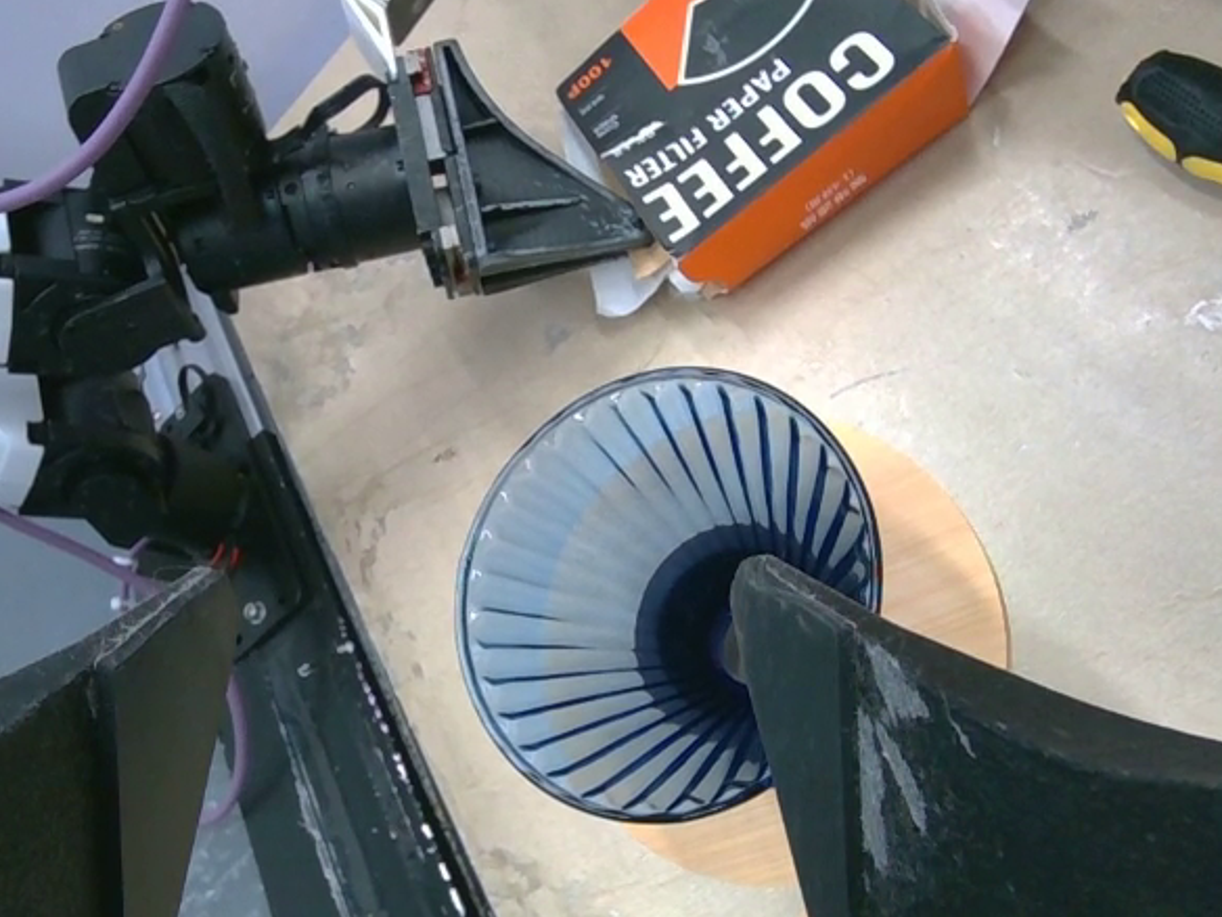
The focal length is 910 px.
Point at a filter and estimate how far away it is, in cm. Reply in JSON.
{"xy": [683, 478], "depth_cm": 22.3}
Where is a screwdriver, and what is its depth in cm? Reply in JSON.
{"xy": [1200, 114], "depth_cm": 30.7}
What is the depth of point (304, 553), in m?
0.532
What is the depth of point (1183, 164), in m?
0.317
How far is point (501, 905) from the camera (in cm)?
40.9
